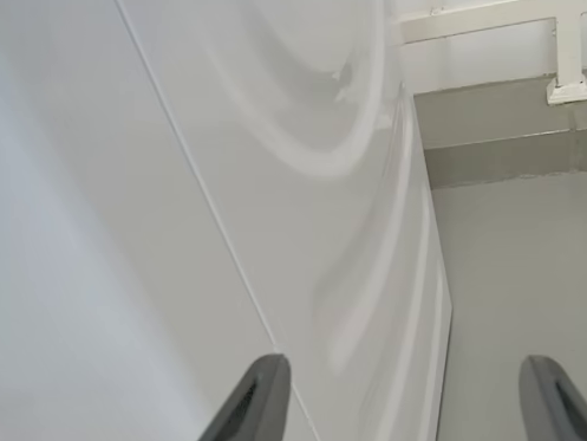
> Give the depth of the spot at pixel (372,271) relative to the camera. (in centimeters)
39.1
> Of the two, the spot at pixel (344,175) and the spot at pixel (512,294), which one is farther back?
spot at pixel (512,294)
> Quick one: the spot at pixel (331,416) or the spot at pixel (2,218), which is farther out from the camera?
spot at pixel (331,416)
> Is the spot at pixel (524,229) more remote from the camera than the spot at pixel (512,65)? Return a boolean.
false
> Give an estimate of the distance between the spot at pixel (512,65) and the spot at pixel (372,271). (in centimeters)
74.2
